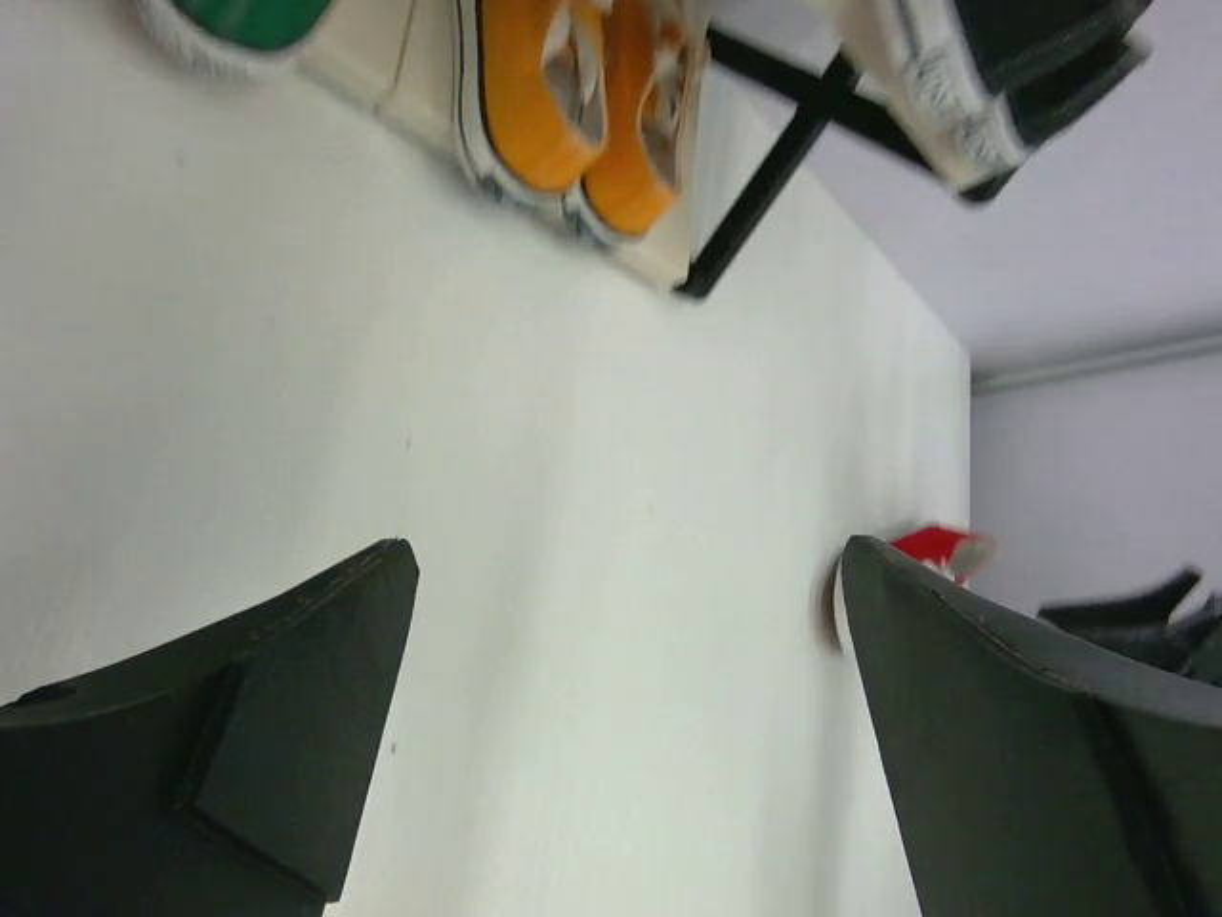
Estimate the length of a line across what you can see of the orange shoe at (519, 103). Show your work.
Physical size ≈ 7.8 cm
Opposite edges: (455, 103), (604, 103)
Size in pixels = 604 − 455 = 149 px
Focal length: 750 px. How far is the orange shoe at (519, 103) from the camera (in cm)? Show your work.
Distance = focal length × physical size ÷ size in pixels = 750 × 7.8 ÷ 149 = 39.3 cm
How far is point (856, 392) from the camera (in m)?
0.75
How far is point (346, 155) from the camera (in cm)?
37.7
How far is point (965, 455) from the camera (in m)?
0.94
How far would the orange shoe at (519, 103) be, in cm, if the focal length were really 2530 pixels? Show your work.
Distance = focal length × physical size ÷ size in pixels = 2530 × 7.8 ÷ 149 = 132.4 cm
